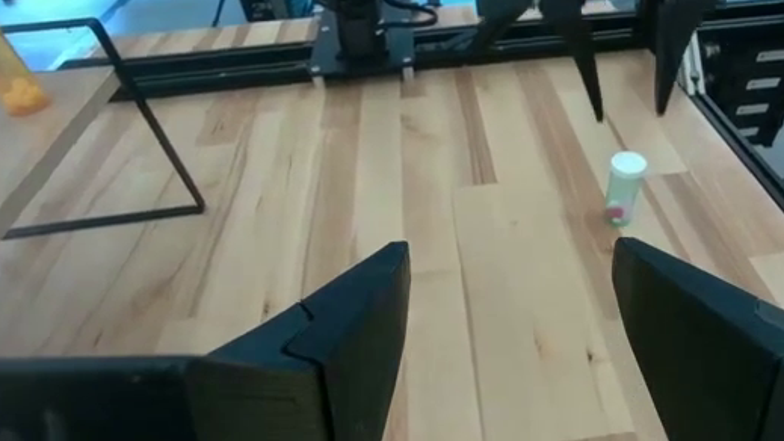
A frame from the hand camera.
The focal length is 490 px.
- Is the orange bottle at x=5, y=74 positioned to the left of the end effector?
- Yes
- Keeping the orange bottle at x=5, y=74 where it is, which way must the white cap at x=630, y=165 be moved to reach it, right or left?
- Left
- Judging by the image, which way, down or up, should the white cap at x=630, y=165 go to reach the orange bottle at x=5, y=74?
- Up
